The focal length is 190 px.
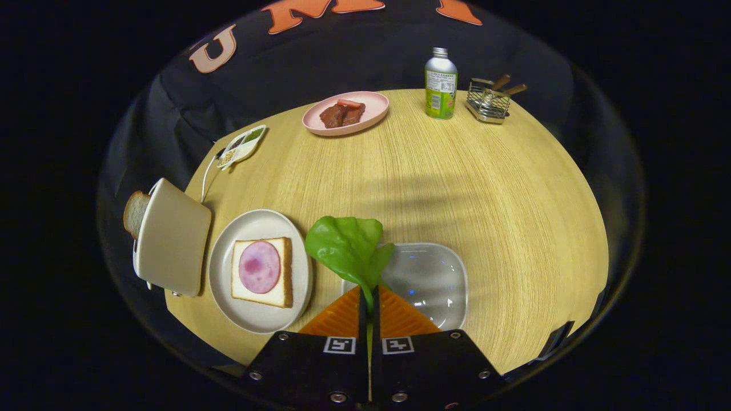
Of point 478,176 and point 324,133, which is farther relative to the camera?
point 324,133

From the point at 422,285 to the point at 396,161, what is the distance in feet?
0.694

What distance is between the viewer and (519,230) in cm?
19.6

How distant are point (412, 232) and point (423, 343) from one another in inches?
6.72

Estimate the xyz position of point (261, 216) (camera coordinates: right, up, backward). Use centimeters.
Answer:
(-17.0, -0.6, -25.6)

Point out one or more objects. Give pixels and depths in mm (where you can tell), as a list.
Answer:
- green bottle [441, 85]: 244 mm
- wire basket [486, 101]
- small divided dish [242, 146]: 400 mm
- cream toaster [171, 239]
- clear tray [437, 279]
- round pale plate [229, 268]: 228 mm

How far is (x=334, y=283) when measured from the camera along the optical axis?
0.211 metres

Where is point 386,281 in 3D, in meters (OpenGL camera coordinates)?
(0.017, -0.088, -0.198)

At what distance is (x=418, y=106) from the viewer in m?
0.377

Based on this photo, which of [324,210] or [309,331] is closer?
[309,331]

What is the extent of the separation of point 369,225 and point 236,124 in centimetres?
107.5

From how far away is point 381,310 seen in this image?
0.347 feet

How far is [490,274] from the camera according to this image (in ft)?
0.585

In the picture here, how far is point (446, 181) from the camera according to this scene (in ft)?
0.834

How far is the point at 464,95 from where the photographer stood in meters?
0.400

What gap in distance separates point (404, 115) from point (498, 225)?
32.5 centimetres

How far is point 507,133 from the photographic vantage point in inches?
11.48

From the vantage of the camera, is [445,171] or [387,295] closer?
[387,295]
